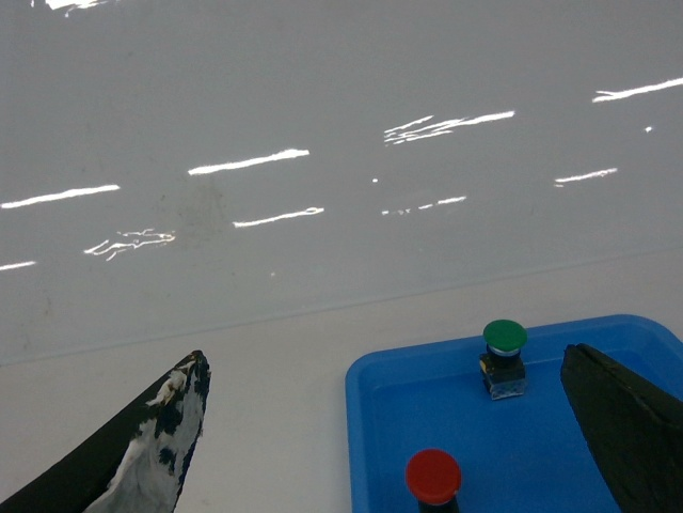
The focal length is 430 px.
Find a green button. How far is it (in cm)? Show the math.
Location: (506, 336)
Edge pixels: (483, 336), (526, 336)
Size in pixels = 526 - 483 = 43 px
Real size ≈ 3.7 cm
Depth = focal length × real size / size in pixels = 430 × 3.7 / 43 = 37.0 cm
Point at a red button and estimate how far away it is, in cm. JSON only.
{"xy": [432, 470], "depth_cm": 29.7}
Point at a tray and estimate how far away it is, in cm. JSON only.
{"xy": [416, 398], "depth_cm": 43.7}
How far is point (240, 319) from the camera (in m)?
0.61
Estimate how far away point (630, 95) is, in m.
0.56
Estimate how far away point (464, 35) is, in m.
0.53
